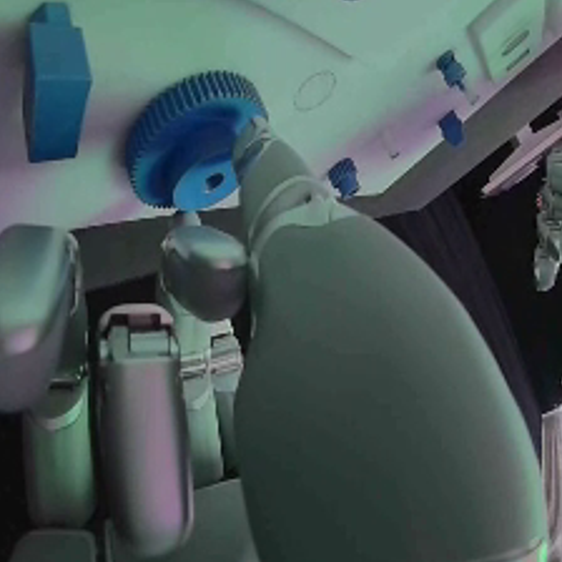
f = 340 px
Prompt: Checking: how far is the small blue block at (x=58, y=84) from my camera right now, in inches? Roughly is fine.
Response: It's about 2 inches away.

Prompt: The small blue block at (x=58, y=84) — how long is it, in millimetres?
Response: Roughly 31 millimetres at its longest.

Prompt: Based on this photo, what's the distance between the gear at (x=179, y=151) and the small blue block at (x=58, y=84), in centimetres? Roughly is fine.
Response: Looks like 6 centimetres.

